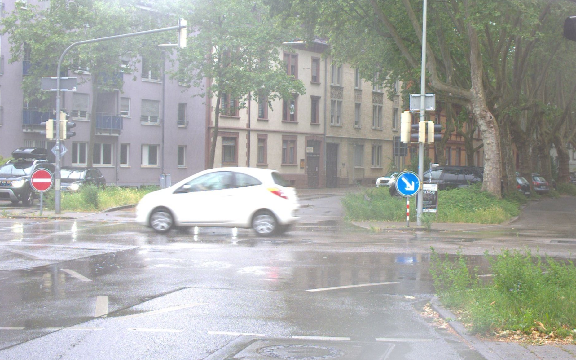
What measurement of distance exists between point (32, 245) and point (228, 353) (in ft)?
73.0

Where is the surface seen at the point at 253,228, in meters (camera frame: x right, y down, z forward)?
(-0.74, 1.03, 22.77)

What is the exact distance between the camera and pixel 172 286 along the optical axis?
12457 millimetres

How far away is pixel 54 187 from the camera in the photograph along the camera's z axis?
98.1 ft

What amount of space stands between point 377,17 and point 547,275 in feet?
106

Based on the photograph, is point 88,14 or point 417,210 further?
point 88,14

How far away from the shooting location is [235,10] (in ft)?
208

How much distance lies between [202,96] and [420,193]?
45312 mm

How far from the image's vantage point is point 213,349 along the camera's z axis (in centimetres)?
863

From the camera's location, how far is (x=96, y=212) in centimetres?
3322

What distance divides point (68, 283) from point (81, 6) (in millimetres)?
25736

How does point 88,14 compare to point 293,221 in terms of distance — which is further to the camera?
point 88,14

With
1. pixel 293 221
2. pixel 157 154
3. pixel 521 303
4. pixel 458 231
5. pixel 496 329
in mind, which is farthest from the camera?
pixel 157 154

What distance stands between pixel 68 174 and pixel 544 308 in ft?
78.8

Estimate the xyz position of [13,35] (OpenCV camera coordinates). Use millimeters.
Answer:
(-14771, -7692, 56965)

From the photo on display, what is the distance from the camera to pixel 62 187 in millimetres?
29838

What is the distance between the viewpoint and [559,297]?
32.4ft

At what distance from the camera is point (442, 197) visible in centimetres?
3212

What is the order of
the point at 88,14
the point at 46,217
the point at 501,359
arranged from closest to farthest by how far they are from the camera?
the point at 501,359 → the point at 46,217 → the point at 88,14

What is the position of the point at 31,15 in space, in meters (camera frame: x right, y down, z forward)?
(-12.56, -8.01, 52.00)

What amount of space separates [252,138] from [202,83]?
700cm

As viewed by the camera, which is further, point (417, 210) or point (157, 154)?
point (157, 154)

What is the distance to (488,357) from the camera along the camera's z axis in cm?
920
